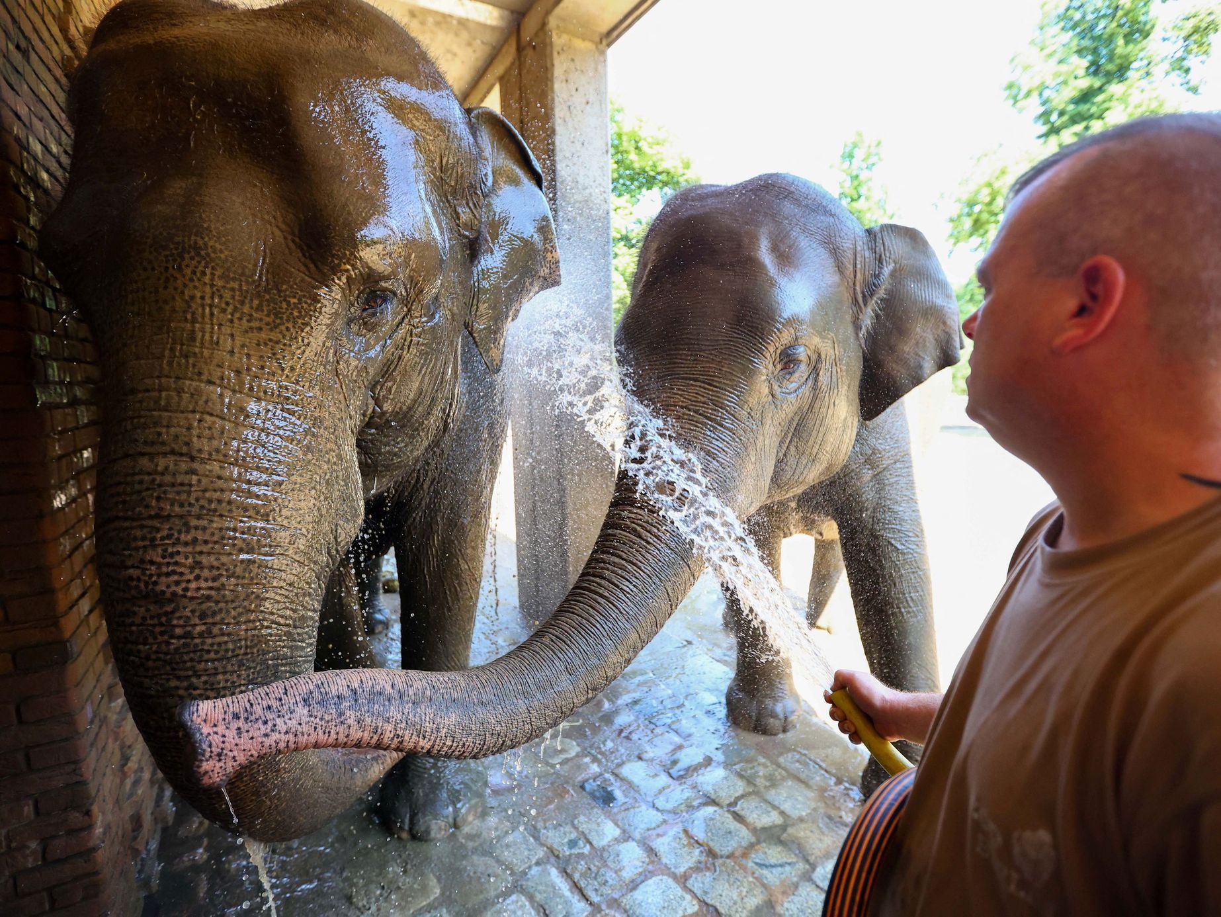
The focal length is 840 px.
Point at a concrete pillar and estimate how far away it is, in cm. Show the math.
Position in the image: (583, 297)
Opposite edges: (548, 614), (568, 38)
Size in pixels = sqrt((568 - 548)**2 + (614 - 38)**2) = 576 px
True size ~ 300.0 cm
Depth = focal length * true size / size in pixels = 840 * 300.0 / 576 = 437.5 cm
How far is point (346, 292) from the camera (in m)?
1.736
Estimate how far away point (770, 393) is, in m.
2.243
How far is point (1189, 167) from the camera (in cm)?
96.0
